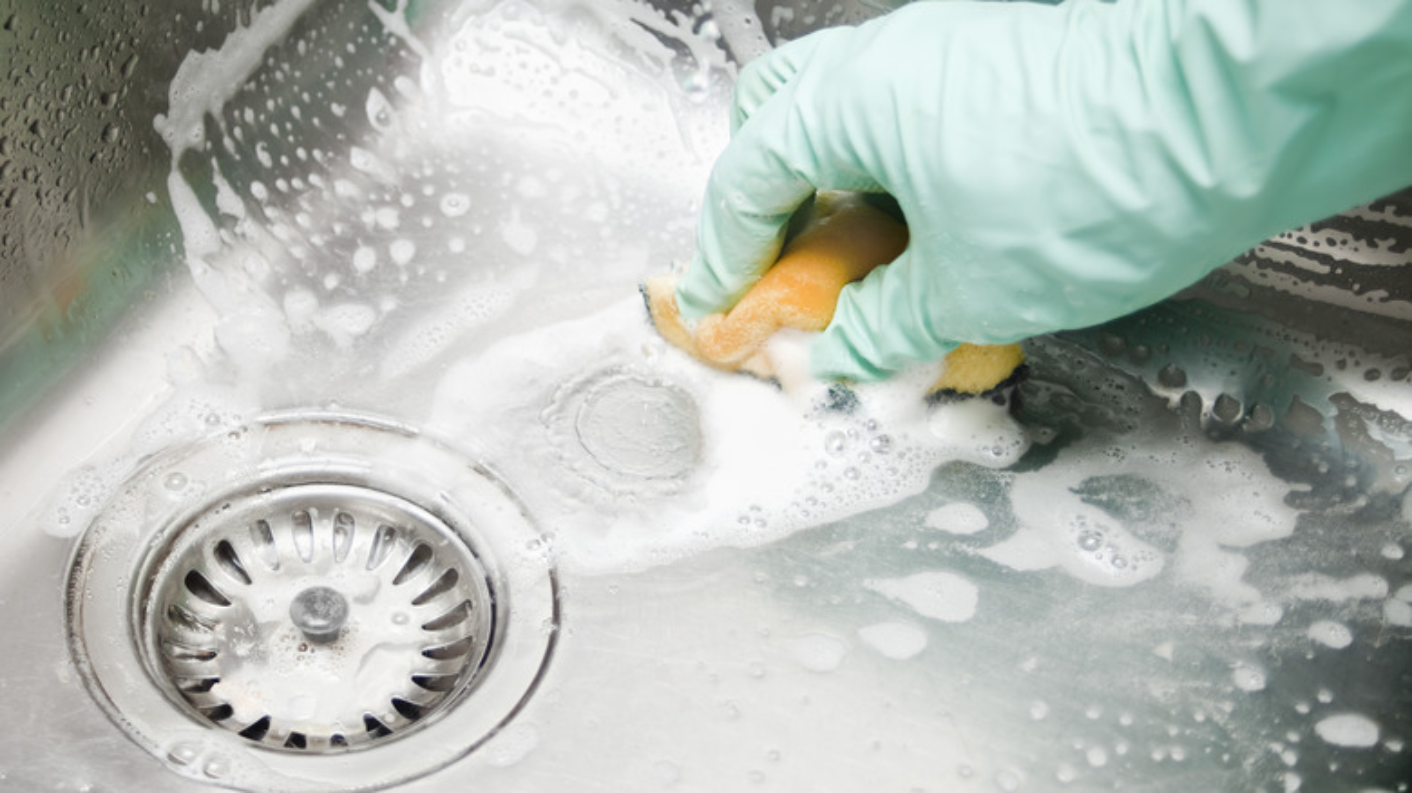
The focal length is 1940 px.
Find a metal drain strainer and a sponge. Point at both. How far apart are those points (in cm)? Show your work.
Metal drain strainer: at (317, 616), depth ≈ 45.0 cm
Sponge: at (813, 297), depth ≈ 47.5 cm
Difference in the image plane ≈ 13.9 cm
Depth difference = 47.5 - 45.0 = 2.5 cm
Total distance = √(difference in the image plane² + depth difference²) = √(13.9² + 2.5²) = 14.1 cm
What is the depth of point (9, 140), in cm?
45.5
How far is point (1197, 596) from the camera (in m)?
0.471
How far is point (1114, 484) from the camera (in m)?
0.492
